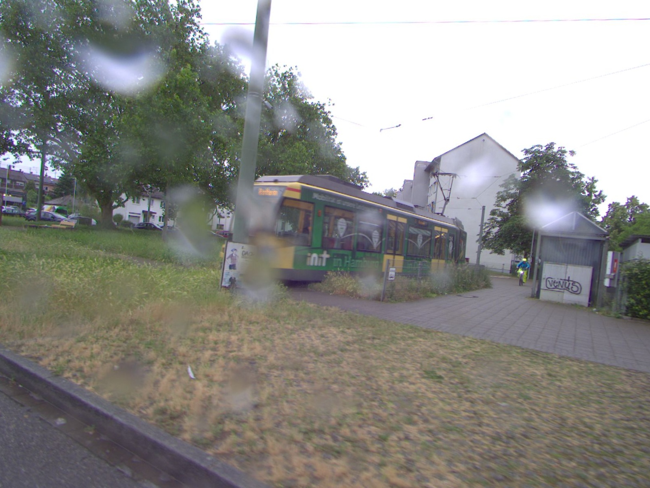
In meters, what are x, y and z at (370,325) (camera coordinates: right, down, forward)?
(0.81, 1.41, 7.13)

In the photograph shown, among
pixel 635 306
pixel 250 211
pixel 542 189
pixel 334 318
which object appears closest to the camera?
pixel 334 318

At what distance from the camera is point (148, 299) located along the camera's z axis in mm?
6562

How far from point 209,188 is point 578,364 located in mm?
35450

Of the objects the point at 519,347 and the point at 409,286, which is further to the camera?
the point at 409,286

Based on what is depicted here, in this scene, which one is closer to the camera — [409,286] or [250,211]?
[250,211]

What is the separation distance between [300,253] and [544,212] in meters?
35.2

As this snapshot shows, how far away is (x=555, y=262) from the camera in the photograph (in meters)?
14.4

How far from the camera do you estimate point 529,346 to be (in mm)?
6833

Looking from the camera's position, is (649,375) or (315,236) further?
(315,236)

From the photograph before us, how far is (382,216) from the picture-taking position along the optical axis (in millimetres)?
14674

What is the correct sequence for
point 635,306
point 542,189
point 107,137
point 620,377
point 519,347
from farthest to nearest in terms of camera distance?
point 542,189 → point 107,137 → point 635,306 → point 519,347 → point 620,377

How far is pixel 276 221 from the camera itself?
11217mm

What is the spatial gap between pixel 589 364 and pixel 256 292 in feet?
20.1

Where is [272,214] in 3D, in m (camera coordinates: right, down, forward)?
(-1.43, -0.78, 11.08)

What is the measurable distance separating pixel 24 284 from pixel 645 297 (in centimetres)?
1399

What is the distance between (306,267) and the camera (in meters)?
11.9

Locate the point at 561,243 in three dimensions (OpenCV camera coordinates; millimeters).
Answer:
(8748, -24, 14441)

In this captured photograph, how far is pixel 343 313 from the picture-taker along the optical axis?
8.09 metres

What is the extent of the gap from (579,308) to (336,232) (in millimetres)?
8362

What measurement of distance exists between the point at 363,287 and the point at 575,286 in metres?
8.31

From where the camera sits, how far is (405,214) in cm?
1596

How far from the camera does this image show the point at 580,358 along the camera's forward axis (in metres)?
6.20
